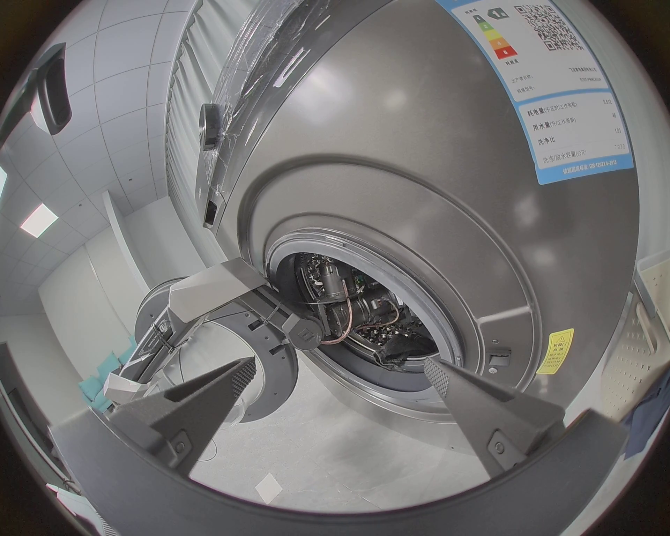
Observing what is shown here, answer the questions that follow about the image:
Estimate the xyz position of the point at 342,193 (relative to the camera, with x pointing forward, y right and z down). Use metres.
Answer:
(0.130, 0.005, -0.055)

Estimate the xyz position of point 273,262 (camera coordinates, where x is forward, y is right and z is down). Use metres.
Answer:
(0.253, -0.089, -0.008)

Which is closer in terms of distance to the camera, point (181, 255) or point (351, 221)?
point (351, 221)

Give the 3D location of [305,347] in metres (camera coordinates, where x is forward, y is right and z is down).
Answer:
(0.270, -0.047, 0.127)

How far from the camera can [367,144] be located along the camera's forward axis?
0.09m

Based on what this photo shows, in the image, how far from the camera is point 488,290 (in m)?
0.10

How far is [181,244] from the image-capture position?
306.9 centimetres

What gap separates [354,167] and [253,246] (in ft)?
0.78

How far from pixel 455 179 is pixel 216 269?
29.6 cm

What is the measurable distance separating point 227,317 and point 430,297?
378 mm

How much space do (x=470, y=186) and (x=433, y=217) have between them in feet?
0.09

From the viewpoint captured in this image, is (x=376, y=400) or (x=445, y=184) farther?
(x=376, y=400)

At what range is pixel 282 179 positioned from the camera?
15.5 centimetres

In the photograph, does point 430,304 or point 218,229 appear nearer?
point 430,304

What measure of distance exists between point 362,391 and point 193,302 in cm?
38.1

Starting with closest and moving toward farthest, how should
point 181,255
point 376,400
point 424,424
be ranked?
point 424,424 → point 376,400 → point 181,255

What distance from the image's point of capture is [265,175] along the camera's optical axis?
0.515 ft

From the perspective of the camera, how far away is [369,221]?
131mm

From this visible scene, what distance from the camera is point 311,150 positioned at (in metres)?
0.11

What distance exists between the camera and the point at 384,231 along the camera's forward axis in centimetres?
12.8

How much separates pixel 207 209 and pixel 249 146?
21.9 cm

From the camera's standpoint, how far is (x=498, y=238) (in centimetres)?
7.6

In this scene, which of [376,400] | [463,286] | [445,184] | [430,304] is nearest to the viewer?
[445,184]
